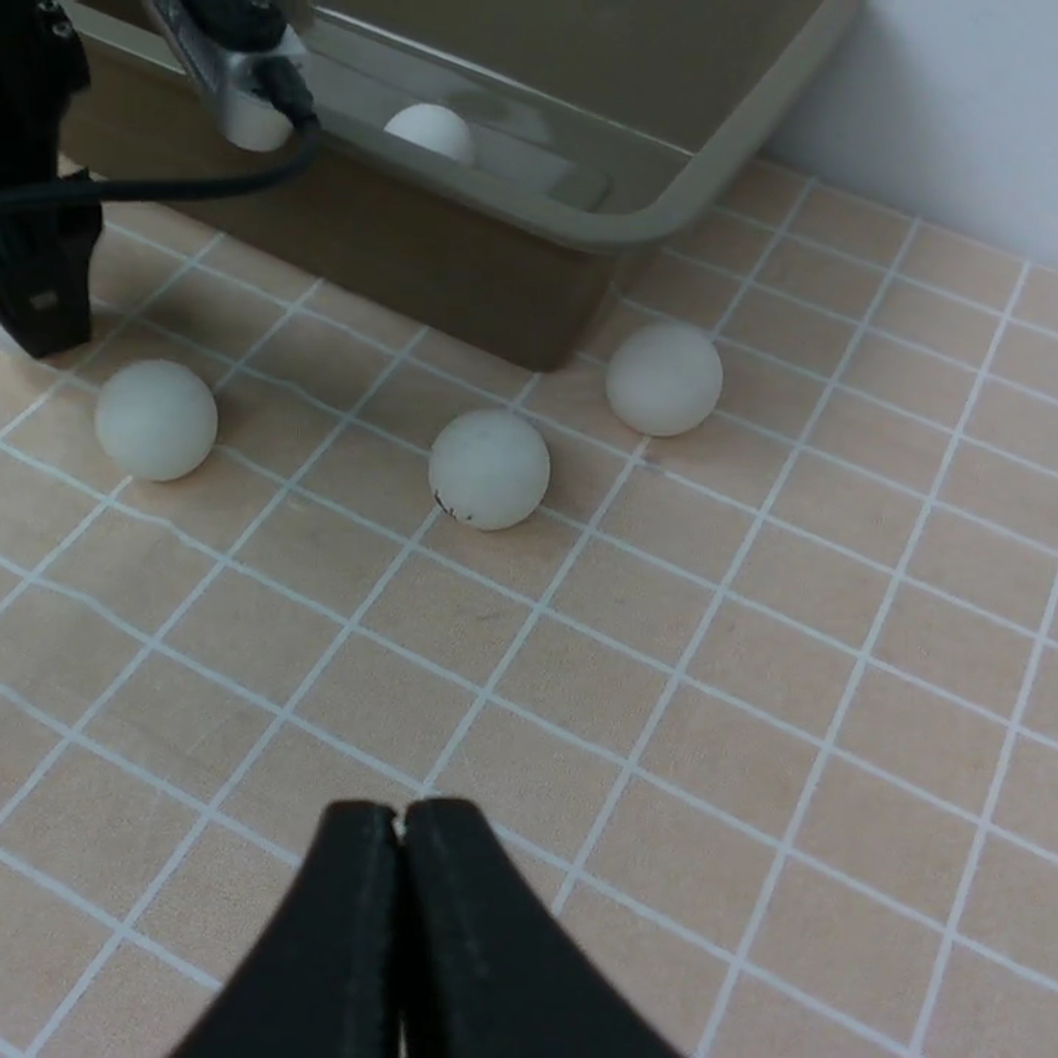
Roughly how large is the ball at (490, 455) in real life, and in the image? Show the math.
Actual span: about 3.9 cm
Edges: (490, 410), (490, 531)
Span in the image = 531 - 410 = 121 px
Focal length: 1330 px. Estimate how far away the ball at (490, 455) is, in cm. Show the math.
Depth = focal length * actual span / span in the image = 1330 * 3.9 / 121 = 42.9 cm
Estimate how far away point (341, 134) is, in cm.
43.5
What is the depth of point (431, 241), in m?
0.462
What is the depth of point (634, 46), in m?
0.580
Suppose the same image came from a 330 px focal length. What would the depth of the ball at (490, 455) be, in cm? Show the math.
Depth = focal length * actual span / span in the image = 330 * 3.9 / 121 = 10.6 cm
